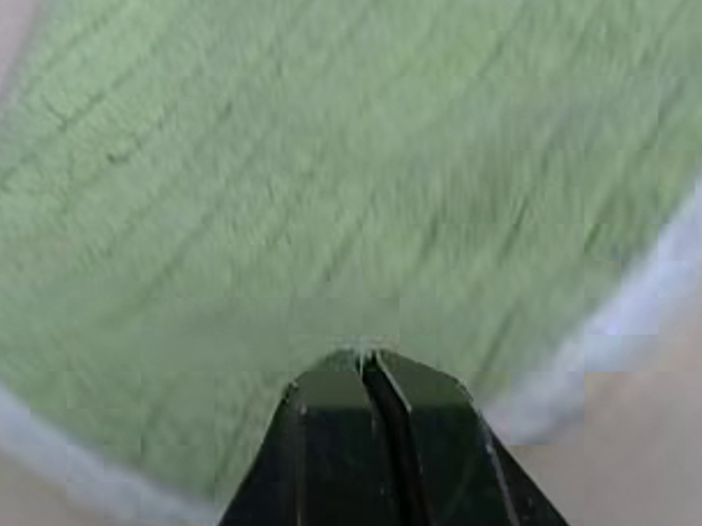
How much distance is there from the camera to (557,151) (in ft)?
0.48

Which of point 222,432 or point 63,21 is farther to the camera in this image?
point 63,21

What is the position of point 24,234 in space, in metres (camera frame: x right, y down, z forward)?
(-0.058, -0.005, 0.159)

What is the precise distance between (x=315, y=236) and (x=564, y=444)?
5.2 cm

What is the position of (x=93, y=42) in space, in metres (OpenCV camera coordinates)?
(-0.052, -0.044, 0.183)

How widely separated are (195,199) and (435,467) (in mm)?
98

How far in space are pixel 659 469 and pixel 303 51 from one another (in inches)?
3.91

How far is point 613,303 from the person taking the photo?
13.3 centimetres

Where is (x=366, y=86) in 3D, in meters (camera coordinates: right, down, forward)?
(0.002, -0.031, 0.166)

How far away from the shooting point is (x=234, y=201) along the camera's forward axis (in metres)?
0.16

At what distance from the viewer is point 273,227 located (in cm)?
15.3

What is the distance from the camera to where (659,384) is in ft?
0.42

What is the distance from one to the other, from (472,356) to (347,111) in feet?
0.18

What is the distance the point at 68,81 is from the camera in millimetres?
177

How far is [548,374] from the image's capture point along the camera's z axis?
0.426 feet

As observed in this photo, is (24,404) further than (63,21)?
No

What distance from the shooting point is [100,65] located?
180 millimetres

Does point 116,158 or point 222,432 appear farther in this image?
point 116,158

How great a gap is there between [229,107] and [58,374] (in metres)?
0.06

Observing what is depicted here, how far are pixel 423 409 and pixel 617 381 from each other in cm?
6.0

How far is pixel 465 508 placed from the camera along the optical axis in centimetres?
6.8
